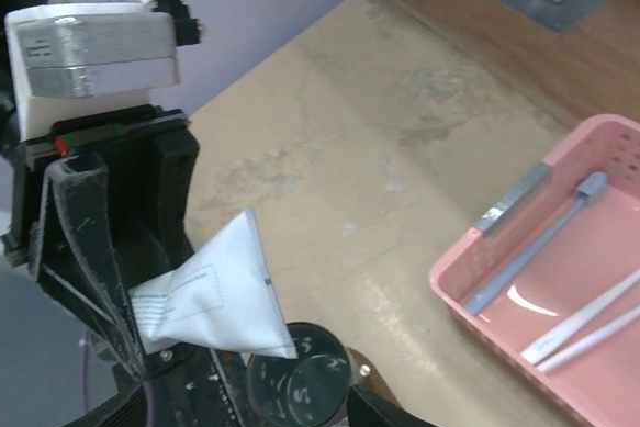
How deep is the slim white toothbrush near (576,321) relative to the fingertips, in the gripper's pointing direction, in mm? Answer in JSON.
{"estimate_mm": 185}
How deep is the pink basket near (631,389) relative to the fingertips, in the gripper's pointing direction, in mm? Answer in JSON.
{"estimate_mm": 128}
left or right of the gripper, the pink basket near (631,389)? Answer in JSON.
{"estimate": "right"}
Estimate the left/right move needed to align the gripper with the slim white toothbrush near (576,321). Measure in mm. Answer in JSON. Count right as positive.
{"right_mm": 284}
